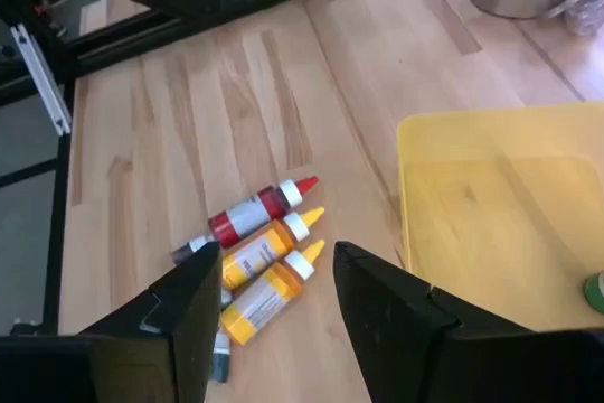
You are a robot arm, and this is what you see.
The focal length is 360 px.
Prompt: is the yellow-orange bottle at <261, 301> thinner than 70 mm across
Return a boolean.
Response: True

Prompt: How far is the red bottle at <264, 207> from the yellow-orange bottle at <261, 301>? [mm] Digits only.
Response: 91

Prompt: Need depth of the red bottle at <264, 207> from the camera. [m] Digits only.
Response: 0.359

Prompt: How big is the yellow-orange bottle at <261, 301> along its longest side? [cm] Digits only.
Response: 11.8

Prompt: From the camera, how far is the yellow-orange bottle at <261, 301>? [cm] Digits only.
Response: 31.7

